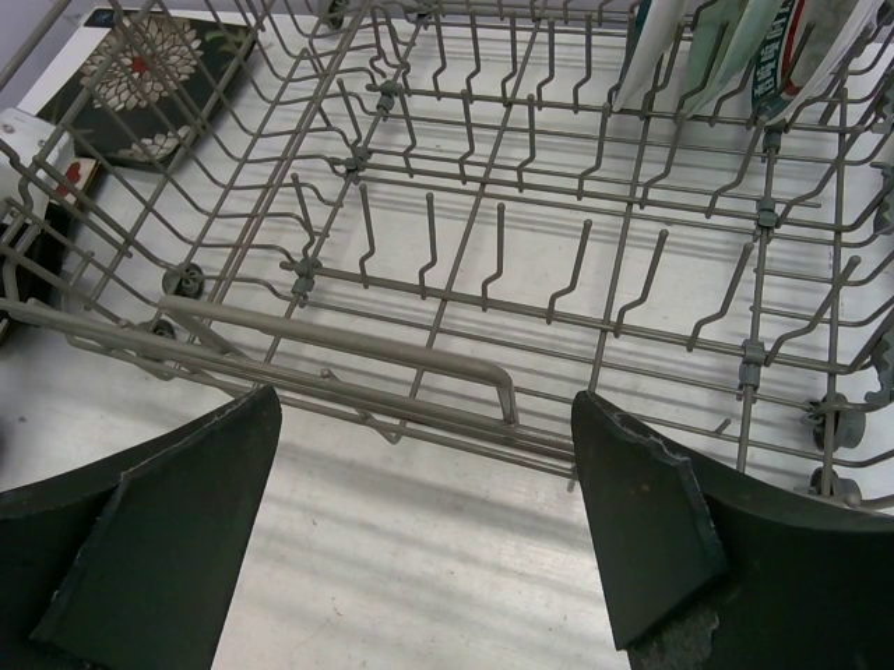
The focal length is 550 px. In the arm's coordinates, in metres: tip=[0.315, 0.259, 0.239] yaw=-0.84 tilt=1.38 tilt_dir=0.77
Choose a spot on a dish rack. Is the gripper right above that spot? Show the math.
Dish rack: at (414, 229)
Spot straight below the gripper: (500, 534)
Gap right in the image: about -0.060 m
Gap up in the image: about 0.235 m
Image right, in the arm's axes = (cos(yaw), sin(yaw)) = (cos(-0.84), sin(-0.84)) = (0.667, -0.745)
Image up, in the arm's axes = (-sin(yaw), cos(yaw)) = (0.745, 0.667)
Move = gap right * image right + gap up * image up = -0.060 * (0.667, -0.745) + 0.235 * (0.745, 0.667) = (0.135, 0.201) m
Target = tip + move = (0.315, 0.259) + (0.135, 0.201) = (0.450, 0.460) m
Length of the move = sqrt(0.135^2 + 0.201^2) = 0.242 m
Lined up (within 0.02 m)? 0.242 >= 0.02, so no
